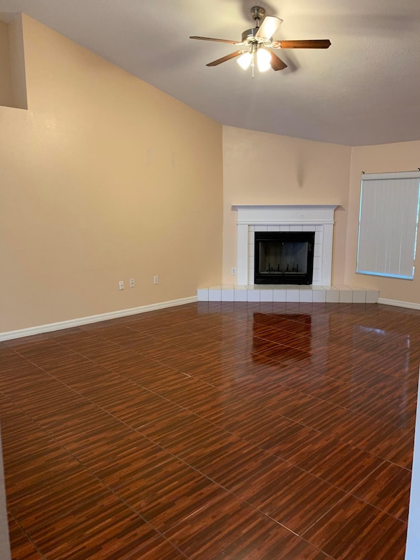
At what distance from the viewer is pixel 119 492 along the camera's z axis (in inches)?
78.6

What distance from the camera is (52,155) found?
438 centimetres

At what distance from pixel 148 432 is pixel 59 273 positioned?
2.62m

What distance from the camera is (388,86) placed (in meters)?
4.15

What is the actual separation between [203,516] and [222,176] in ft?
17.3

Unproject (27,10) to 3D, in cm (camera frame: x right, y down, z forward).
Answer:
(-178, -263, 393)

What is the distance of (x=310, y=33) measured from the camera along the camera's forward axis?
136 inches

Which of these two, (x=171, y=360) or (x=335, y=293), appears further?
(x=335, y=293)

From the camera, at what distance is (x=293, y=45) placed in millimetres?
3014

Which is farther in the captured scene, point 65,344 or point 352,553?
point 65,344

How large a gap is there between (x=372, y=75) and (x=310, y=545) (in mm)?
4032

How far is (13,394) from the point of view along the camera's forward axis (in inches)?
120

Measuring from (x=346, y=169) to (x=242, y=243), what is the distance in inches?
77.5

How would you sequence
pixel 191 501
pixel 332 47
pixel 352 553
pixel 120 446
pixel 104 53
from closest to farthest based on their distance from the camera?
pixel 352 553 → pixel 191 501 → pixel 120 446 → pixel 332 47 → pixel 104 53

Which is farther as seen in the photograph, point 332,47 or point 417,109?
point 417,109

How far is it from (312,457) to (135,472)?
0.99 meters

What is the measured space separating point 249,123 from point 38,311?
391cm

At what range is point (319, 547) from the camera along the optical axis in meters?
1.67

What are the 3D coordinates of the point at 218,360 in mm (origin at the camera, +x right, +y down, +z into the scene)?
(83, 748, 3770)

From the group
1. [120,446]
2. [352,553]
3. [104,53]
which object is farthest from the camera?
[104,53]

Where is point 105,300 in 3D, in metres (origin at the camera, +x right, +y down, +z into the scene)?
(-1.30, 0.26, 5.06)

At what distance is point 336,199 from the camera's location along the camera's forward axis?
6.35m

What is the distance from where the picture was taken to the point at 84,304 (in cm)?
486
